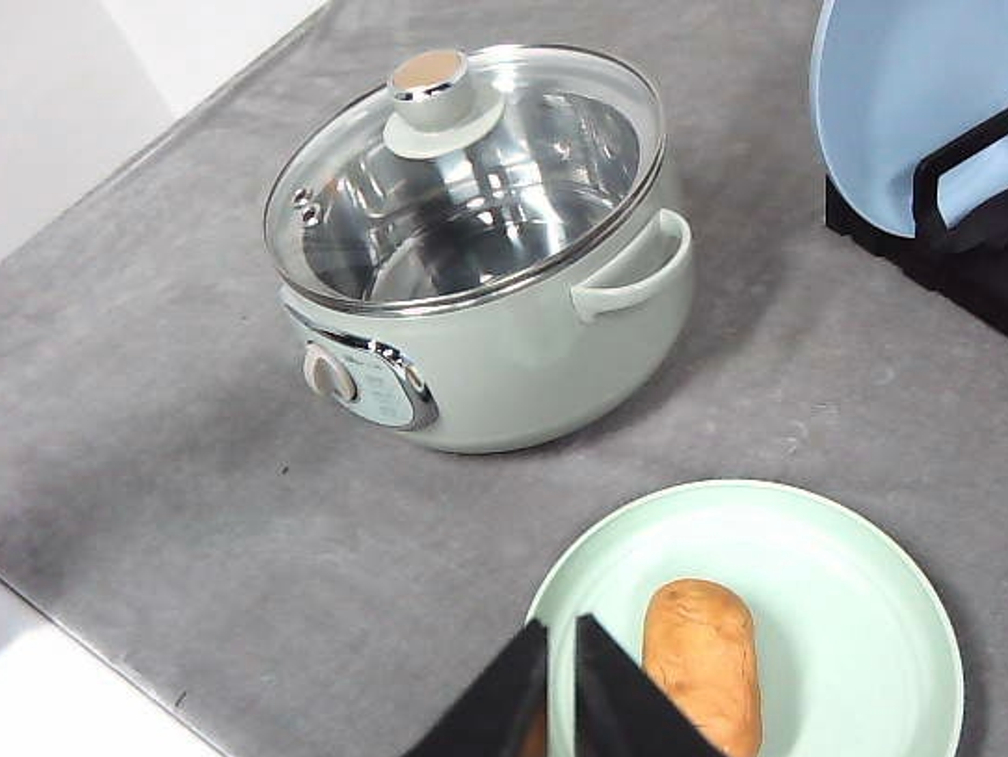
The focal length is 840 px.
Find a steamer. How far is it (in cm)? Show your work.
Pixel: (508, 363)
Edge pixels: (435, 51), (527, 448)
Size in the image = √((527 - 435)² + (448 - 51)²) = 408 px
Physical size ≈ 22.2 cm
Depth = focal length × physical size / size in the image = 840 × 22.2 / 408 = 45.7 cm
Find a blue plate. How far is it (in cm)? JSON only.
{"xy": [943, 84], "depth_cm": 51.4}
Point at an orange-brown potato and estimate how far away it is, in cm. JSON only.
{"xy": [705, 666], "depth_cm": 35.8}
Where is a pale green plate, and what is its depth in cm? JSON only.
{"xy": [841, 560], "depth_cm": 41.8}
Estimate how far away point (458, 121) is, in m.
0.452
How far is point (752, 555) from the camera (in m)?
0.435
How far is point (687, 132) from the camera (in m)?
0.690
